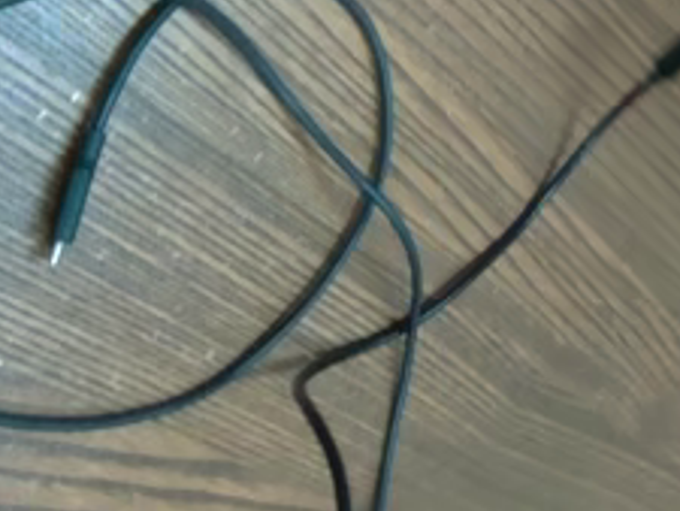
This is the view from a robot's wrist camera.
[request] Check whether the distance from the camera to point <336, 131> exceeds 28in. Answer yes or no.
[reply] No.
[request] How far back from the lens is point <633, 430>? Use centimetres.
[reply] 52.7cm, roughly.
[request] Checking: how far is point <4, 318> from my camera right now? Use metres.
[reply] About 0.308m from the camera.
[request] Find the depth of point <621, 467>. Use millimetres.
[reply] It's 529mm away.
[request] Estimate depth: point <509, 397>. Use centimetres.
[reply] Its depth is about 45.6cm.
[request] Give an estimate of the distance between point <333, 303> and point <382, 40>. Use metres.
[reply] Around 0.100m, point to point.
